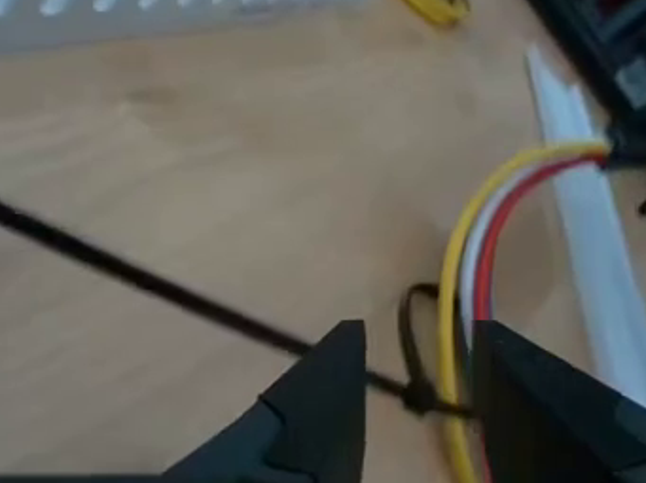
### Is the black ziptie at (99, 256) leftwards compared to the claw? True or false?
true

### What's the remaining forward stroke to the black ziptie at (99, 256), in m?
about 0.011m

